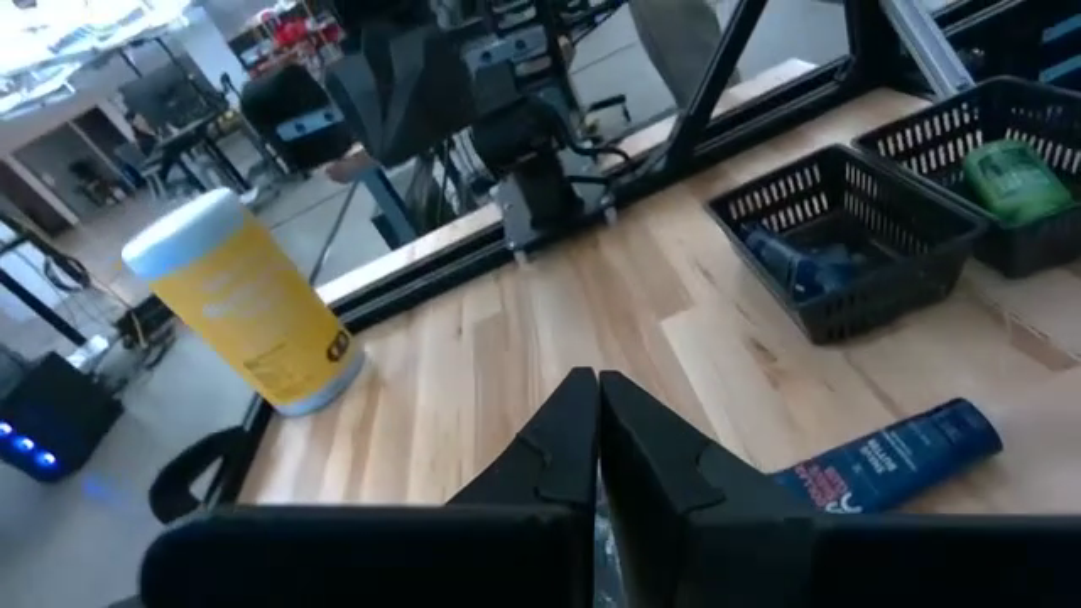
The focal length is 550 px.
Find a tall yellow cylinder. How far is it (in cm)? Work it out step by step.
Pixel: (255, 306)
Edges: (209, 345), (291, 259)
Span in the image = √((291 − 209)² + (345 − 259)²) = 119 px
Actual span ≈ 10.7 cm
Depth = focal length × actual span ÷ span in the image = 550 × 10.7 ÷ 119 = 49.5 cm
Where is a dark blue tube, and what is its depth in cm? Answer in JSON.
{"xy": [896, 456], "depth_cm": 25.6}
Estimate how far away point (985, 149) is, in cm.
38.1
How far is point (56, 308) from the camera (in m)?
3.728
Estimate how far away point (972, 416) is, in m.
0.249
